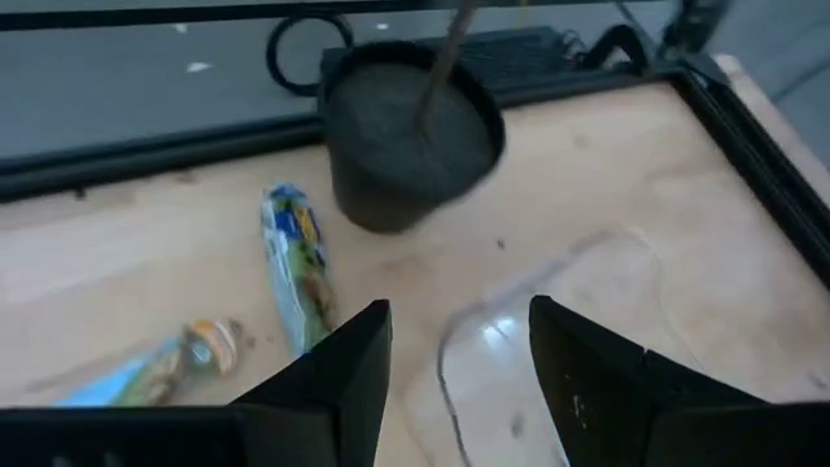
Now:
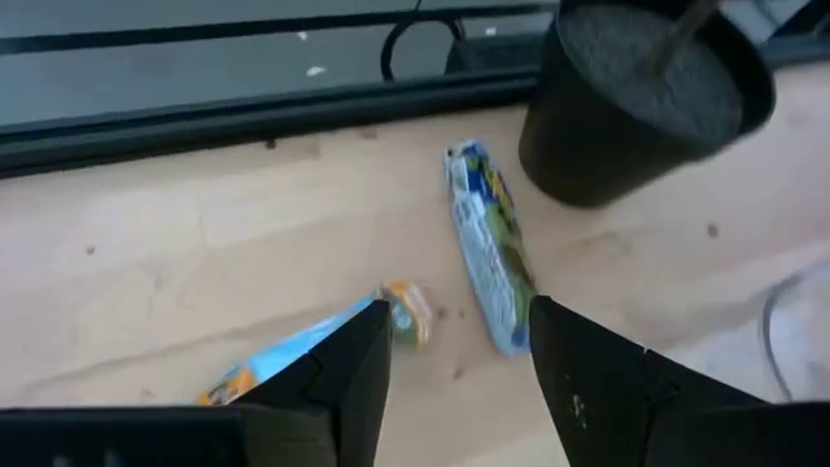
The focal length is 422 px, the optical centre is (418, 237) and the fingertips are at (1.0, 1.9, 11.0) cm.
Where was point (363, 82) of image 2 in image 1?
[185, 128]
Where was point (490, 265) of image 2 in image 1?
[291, 297]
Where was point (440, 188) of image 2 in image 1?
[255, 226]
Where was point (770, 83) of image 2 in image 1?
[503, 130]
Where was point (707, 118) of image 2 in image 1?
[458, 165]
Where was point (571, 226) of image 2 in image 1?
[376, 251]
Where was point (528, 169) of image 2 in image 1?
[339, 204]
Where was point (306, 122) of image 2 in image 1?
[117, 173]
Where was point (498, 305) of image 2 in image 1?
[296, 331]
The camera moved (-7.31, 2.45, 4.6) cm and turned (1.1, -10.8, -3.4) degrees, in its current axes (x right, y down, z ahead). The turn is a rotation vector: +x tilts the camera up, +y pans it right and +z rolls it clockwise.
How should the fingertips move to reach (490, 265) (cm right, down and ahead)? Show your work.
Match in image 1: (291, 297)
Lens distortion: small
Without the rotation = (291, 297) rotated by (-1.1, 10.8, 3.4) degrees = (370, 298)
Parallax in x = 370 - 490 = -120 px
Pixels from centre = 370 - 418 = -48 px
Depth = (focal length * move right - pixels from centre * move ahead) / parallax = (422 * (-7.31) - (-48) * 4.6) / (-120) = (-3084.82 - (-220.8)) / (-120) = -2864.02 / (-120) = 23.9 cm
Right of the camera = (x - centre x) * depth / focal length = (490 - 418) * 23.9 / 422 = 4.1 cm
Down from the camera = (y - centre y) * depth / focal length = (265 - 237) * 23.9 / 422 = 1.6 cm
From the fingertips = (right, down, depth) - fingertips = (4.1, 1.6, 23.9) - (1.0, 1.9, 11.0) = (3.1, -0.3, 12.9) cm
Would closing now pinch that exact spot? no
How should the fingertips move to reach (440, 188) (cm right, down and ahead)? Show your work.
Match in image 1: (255, 226)
Lens distortion: small
Without the rotation = (255, 226) rotated by (-1.1, 10.8, 3.4) degrees = (342, 228)
Parallax in x = 342 - 440 = -98 px
Pixels from centre = 342 - 418 = -76 px
Depth = (focal length * move right - pixels from centre * move ahead) / parallax = (422 * (-7.31) - (-76) * 4.6) / (-98) = (-3084.82 - (-349.6)) / (-98) = -2735.22 / (-98) = 27.9 cm
Right of the camera = (x - centre x) * depth / focal length = (440 - 418) * 27.9 / 422 = 1.5 cm
Down from the camera = (y - centre y) * depth / focal length = (188 - 237) * 27.9 / 422 = -3.2 cm
From the fingertips = (right, down, depth) - fingertips = (1.5, -3.2, 27.9) - (1.0, 1.9, 11.0) = (0.5, -5.1, 16.9) cm
Would closing now pinch that exact spot? no
